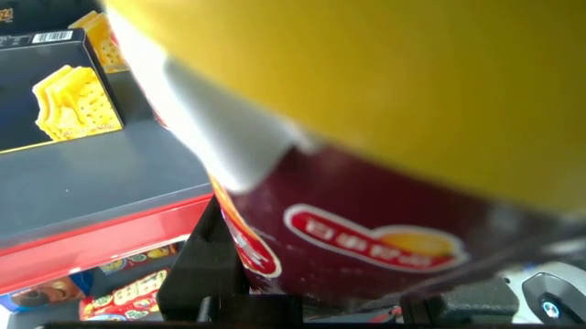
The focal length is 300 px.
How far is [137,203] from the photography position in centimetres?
26.3

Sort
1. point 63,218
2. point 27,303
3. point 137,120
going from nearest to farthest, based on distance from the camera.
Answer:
point 63,218, point 137,120, point 27,303

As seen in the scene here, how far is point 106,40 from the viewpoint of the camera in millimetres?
362

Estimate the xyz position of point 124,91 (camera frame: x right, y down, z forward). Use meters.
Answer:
(-0.210, -0.095, 0.365)

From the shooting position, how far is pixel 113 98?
30.6 centimetres

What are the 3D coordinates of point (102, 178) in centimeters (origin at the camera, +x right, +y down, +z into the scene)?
(-18.0, 0.9, 27.7)

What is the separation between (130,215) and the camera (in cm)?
25.9

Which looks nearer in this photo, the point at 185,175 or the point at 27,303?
the point at 185,175

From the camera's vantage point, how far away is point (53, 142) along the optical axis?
0.976ft

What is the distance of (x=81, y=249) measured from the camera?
0.825 feet

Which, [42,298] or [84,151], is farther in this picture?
[42,298]

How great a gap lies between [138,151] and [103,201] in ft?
0.210

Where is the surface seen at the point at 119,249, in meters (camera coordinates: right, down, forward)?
(-0.157, 0.072, 0.266)

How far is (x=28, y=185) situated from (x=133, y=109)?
127 millimetres

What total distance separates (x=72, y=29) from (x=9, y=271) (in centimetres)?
21.1

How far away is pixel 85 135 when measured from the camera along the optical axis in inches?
12.08

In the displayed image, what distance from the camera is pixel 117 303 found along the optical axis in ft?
1.585

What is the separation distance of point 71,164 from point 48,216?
0.058m

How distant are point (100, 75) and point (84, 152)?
3.10 inches

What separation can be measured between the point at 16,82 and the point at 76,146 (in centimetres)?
7.3

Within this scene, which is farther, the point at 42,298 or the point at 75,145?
the point at 42,298

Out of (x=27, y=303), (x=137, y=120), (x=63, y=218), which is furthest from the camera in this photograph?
(x=27, y=303)

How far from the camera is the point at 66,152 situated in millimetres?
295
